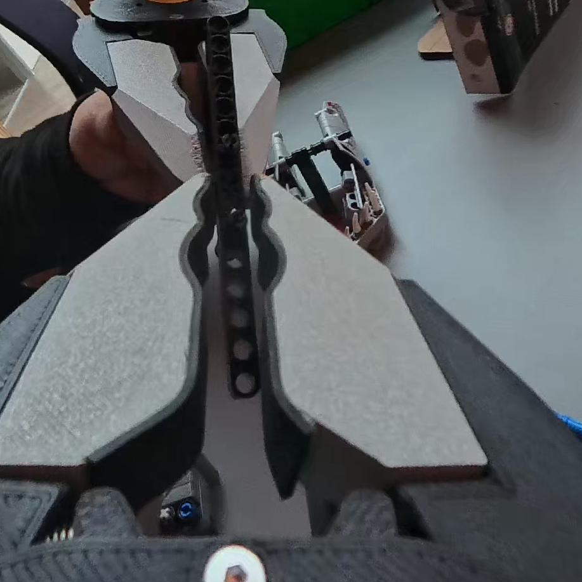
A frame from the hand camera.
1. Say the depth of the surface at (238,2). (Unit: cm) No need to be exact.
22 centimetres
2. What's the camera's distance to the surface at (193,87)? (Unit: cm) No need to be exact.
22 centimetres
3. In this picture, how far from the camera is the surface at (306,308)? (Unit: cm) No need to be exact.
9 centimetres
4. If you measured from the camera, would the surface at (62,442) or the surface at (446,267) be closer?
the surface at (62,442)
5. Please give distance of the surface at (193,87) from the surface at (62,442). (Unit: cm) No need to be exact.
20 centimetres
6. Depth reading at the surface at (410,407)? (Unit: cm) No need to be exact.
8 centimetres
